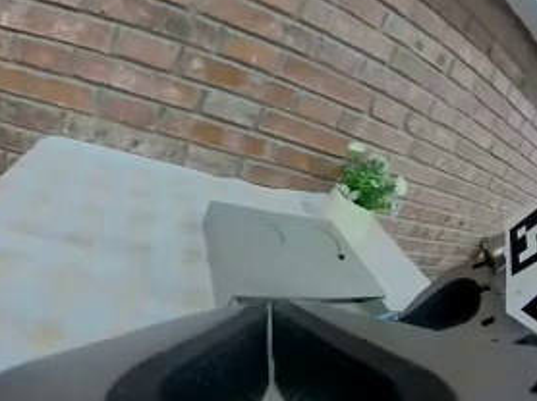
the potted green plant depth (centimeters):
59
